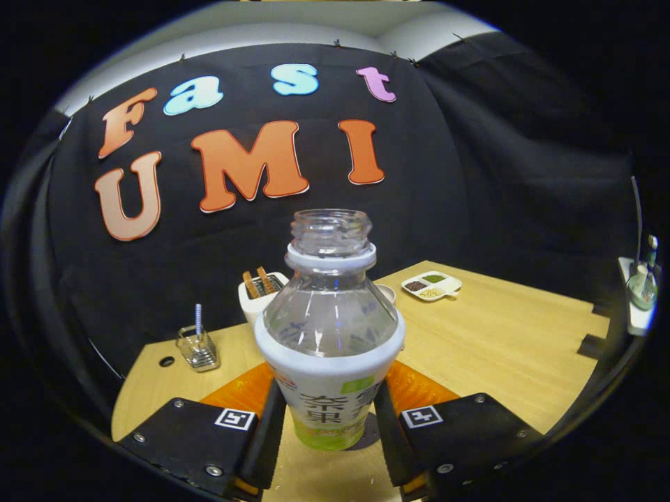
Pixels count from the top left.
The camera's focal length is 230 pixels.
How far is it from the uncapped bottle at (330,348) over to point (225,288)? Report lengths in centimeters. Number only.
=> 66.3
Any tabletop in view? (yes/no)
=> Yes.
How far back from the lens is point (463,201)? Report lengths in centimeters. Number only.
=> 105.6
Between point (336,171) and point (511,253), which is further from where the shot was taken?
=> point (511,253)
